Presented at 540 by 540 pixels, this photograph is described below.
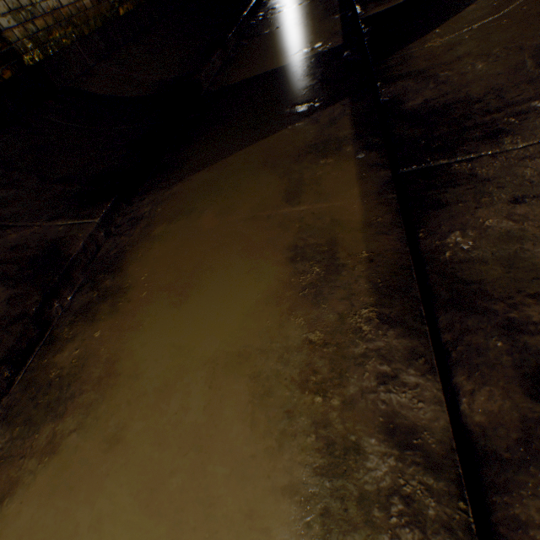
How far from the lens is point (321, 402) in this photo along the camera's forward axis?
0.80 meters

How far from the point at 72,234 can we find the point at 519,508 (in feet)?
6.71

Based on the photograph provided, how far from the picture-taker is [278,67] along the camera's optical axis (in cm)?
277

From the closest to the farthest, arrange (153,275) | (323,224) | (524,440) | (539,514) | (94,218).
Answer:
(539,514)
(524,440)
(323,224)
(153,275)
(94,218)

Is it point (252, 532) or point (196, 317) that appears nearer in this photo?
point (252, 532)

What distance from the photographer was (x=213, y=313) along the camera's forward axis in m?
1.11

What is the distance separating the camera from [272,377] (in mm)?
885

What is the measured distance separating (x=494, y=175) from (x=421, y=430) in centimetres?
89

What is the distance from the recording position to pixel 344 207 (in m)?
1.27

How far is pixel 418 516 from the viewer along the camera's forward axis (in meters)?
0.61

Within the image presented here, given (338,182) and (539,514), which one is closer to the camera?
(539,514)

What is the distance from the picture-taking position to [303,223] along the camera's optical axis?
1.29m

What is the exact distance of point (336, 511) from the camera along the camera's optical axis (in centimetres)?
65

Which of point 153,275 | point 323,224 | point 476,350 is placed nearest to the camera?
point 476,350

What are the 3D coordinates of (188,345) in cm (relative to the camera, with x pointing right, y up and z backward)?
(-32, -29, -105)

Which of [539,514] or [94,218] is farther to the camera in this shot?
[94,218]

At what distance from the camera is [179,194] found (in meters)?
1.78

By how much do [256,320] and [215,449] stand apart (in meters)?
0.43

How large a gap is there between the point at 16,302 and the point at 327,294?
1490 millimetres

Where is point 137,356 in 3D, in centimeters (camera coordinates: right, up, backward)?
(-53, -35, -109)

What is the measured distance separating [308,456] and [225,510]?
0.26 metres

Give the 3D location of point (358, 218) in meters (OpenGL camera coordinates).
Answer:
(0.39, 0.23, -1.20)

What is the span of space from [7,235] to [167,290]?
1282 mm
